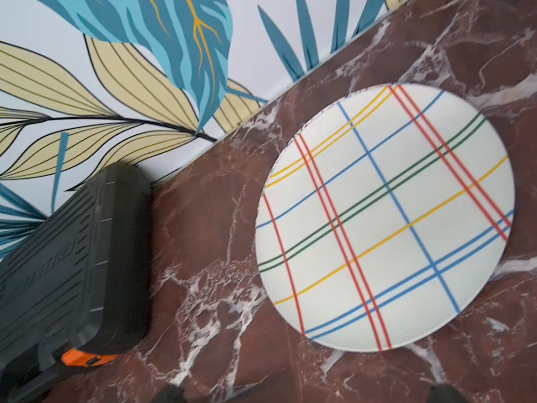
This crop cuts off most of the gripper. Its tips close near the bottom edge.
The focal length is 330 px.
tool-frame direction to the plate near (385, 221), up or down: down
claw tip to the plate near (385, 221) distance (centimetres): 23.3
